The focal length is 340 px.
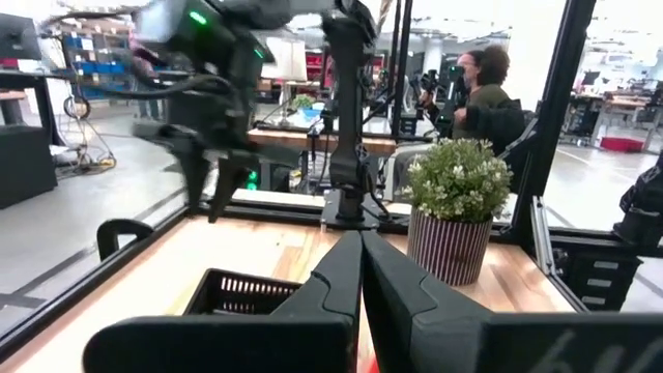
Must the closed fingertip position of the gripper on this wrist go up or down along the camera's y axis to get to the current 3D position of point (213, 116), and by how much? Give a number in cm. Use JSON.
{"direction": "up", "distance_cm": 8.9}

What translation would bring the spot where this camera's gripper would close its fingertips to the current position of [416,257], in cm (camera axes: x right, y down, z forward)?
(13.2, 9.7, 46.5)

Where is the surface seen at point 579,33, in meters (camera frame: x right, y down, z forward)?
(0.423, -0.268, 0.571)

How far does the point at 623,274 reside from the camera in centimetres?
69.1

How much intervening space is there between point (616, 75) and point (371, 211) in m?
5.497

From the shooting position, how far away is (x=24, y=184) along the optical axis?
2716mm

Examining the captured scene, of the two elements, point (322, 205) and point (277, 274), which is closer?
point (277, 274)

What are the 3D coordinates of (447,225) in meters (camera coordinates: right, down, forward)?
(0.175, 0.056, 0.519)

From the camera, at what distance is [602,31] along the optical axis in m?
4.373

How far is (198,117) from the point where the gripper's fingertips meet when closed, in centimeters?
26.7

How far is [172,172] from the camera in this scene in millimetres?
3636

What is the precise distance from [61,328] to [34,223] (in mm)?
2687

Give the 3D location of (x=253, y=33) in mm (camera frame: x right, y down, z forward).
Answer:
(-78, -152, 325)

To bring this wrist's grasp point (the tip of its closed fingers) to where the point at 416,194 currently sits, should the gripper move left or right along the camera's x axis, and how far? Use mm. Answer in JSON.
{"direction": "right", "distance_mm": 124}

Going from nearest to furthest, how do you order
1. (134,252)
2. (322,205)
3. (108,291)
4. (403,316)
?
(403,316)
(108,291)
(134,252)
(322,205)

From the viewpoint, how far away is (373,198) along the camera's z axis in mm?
758

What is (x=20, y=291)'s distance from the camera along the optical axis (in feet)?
5.634

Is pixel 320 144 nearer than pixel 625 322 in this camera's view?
No

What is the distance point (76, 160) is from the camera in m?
3.447

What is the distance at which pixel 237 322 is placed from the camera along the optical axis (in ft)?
0.111

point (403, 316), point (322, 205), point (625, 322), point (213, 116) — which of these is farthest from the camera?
point (322, 205)

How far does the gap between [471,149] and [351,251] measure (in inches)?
19.54

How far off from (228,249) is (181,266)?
0.090m

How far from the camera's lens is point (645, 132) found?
176.40 inches

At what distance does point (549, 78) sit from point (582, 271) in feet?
1.340

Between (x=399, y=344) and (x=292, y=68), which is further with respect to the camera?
(x=292, y=68)

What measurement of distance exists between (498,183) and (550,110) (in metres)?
0.236
